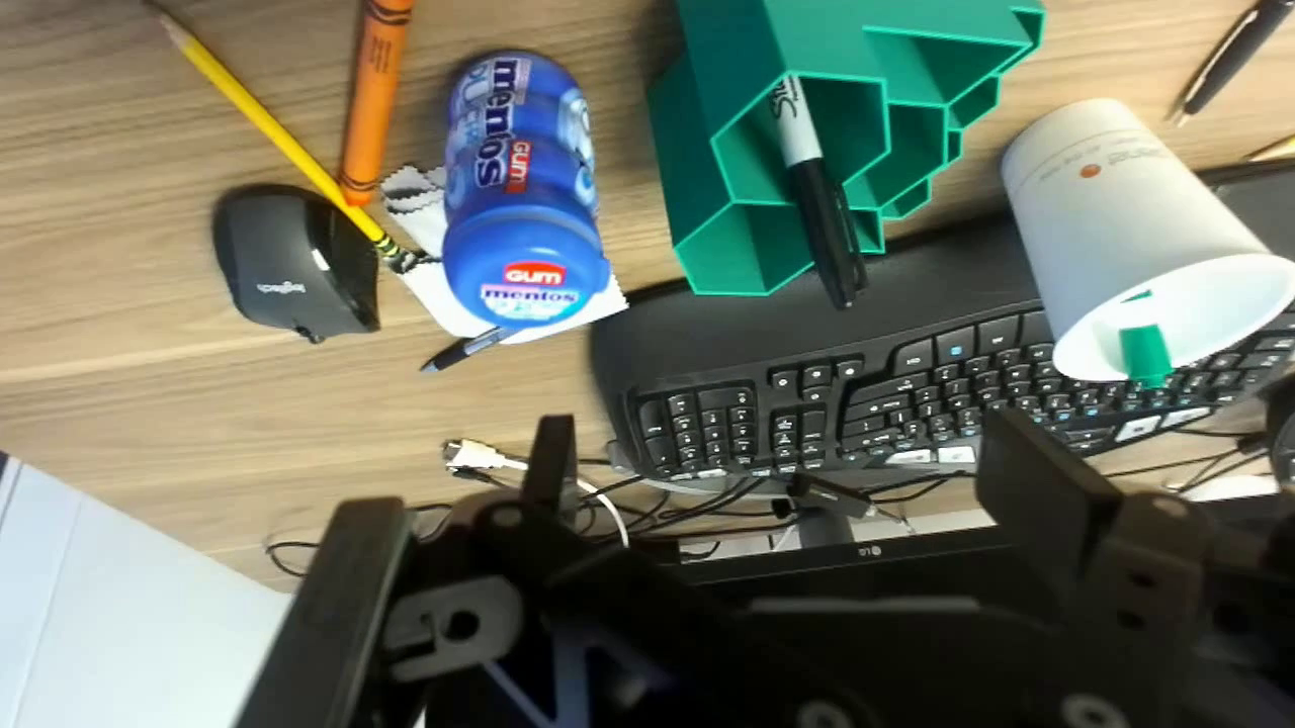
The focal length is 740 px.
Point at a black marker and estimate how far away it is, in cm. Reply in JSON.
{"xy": [828, 218], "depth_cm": 23.1}
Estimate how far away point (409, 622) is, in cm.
10.2
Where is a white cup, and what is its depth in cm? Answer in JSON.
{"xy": [1102, 201], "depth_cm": 29.7}
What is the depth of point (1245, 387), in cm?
51.8
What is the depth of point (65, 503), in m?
0.93
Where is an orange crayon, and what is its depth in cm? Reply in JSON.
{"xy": [373, 102], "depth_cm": 27.6}
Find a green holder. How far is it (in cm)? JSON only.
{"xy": [689, 151], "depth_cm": 25.4}
